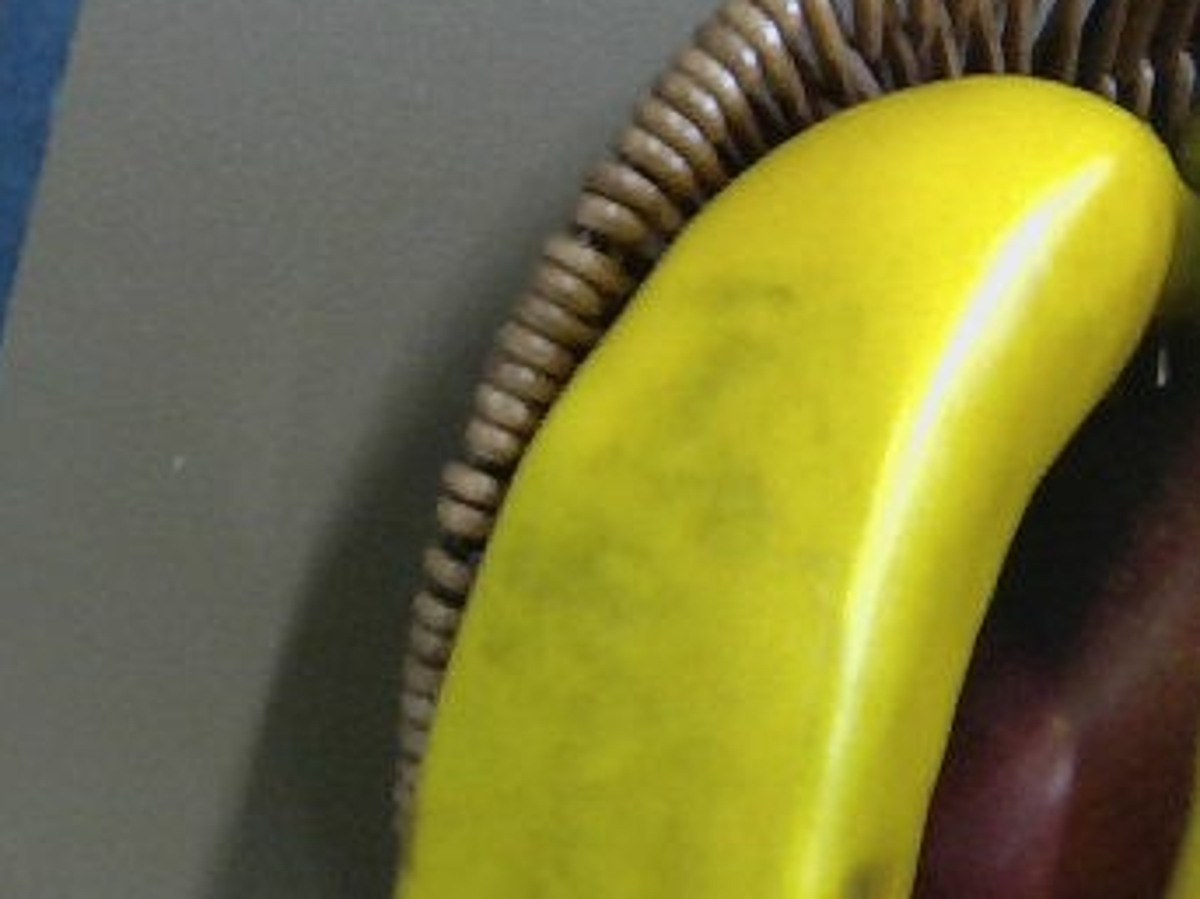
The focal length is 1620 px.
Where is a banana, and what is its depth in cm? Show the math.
Location: (767, 498)
Edge pixels: (483, 564), (945, 725)
Size in pixels = sqrt((945 - 483)^2 + (725 - 564)^2) = 489 px
Actual size: about 4.0 cm
Distance = focal length * actual size / size in pixels = 1620 * 4.0 / 489 = 13.3 cm
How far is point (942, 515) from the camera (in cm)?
12.9
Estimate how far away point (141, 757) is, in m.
0.199
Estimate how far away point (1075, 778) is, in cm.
14.0
